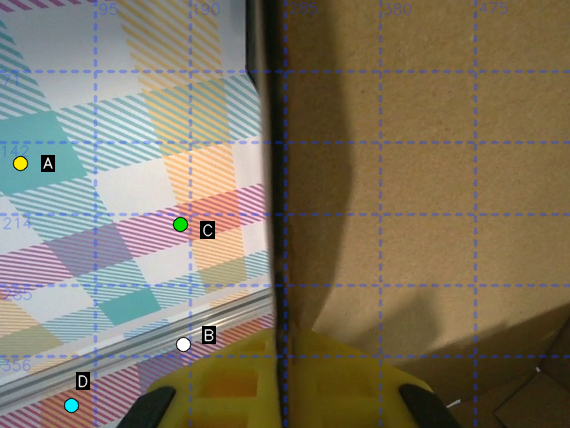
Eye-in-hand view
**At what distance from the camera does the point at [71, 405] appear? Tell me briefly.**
Roughly 25.5 inches from the viewpoint.

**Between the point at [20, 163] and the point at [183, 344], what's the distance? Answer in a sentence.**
That's roughly 19.2 inches.

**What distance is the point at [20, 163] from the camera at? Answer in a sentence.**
The depth is 14.5 inches.

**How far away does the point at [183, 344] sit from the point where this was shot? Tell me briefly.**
Somewhere near 28.5 inches.

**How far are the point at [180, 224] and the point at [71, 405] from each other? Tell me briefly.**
17.1 inches or so.

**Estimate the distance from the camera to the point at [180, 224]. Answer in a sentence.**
The point at [180, 224] sits about 20.8 inches away.

